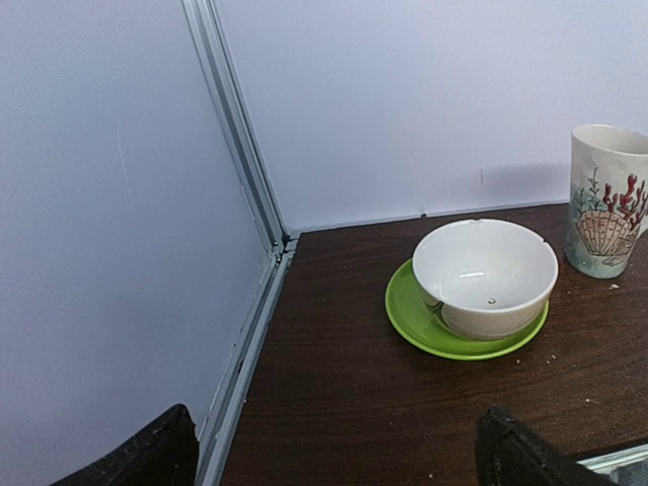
Query: Would turning the camera left swing it away from or toward the shell mug at pixel x=609, y=201?
[A] toward
[B] away from
Result: [B]
Query: Where, left or right, would the shell mug at pixel x=609, y=201 be in a left-right mirrored copy of the picture?
[A] right
[B] left
Result: [B]
